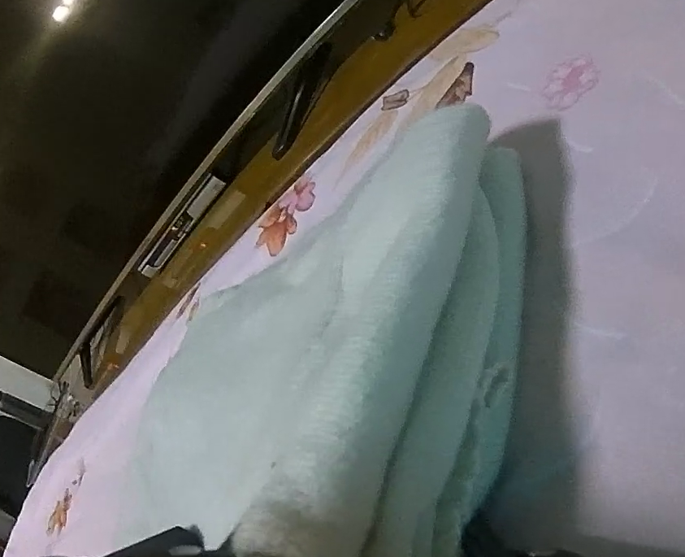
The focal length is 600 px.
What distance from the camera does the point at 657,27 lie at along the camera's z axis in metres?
0.182

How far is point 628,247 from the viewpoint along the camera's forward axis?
0.144 metres

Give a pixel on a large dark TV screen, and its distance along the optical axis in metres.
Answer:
[71,76], 0.830 metres

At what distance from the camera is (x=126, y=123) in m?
0.895

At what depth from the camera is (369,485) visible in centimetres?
10.5

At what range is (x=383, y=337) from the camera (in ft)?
0.402

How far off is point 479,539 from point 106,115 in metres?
0.926

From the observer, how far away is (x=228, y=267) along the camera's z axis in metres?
0.439

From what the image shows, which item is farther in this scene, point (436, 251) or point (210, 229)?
point (210, 229)

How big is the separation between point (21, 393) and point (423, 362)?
84.02 inches

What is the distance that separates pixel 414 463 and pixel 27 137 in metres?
0.998

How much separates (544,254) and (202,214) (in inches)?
36.68

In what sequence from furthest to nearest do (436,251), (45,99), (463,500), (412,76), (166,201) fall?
(166,201), (45,99), (412,76), (436,251), (463,500)

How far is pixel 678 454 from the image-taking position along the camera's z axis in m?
0.103

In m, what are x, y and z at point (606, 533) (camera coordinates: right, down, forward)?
(0.053, 0.049, 0.106)

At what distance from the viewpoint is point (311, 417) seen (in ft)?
0.375

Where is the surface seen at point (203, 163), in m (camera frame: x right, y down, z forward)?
(-0.220, -0.187, 0.949)

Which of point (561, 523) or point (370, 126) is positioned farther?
point (370, 126)
